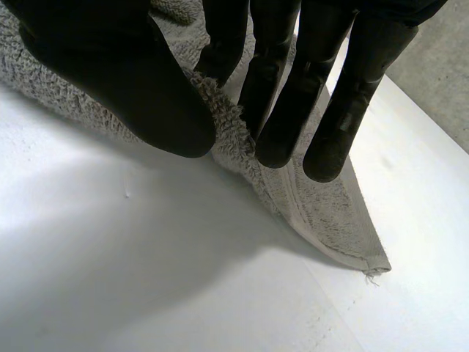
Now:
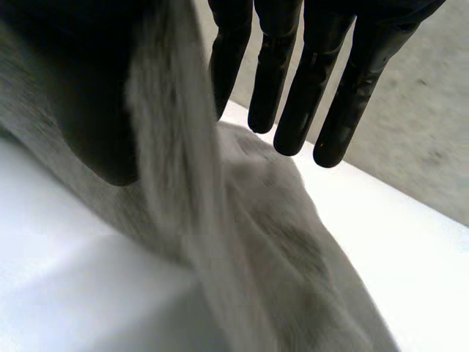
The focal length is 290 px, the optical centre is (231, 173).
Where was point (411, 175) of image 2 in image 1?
[463, 122]
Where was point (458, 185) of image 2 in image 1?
out of view
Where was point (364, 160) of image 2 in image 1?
[426, 98]
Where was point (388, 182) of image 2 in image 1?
[438, 123]
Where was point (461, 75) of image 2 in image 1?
out of view
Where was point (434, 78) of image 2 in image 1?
out of view
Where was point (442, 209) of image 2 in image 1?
out of view
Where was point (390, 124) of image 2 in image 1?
[465, 70]
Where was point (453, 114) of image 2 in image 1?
out of view
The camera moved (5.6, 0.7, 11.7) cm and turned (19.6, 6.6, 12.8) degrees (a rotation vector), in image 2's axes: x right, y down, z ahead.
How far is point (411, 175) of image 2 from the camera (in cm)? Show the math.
Same point in image 1: (463, 122)
Lens distortion: small
Without the rotation = (463, 122) rotated by (-19.6, -6.6, -12.8) degrees = (403, 180)
Shift in x = 403 - 411 = -8 px, too small to triangulate
Depth by eye ≈ 47.3 cm
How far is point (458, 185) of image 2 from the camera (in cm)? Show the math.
Same point in image 1: out of view, so can't triangulate
Depth by eye ≈ 43.8 cm
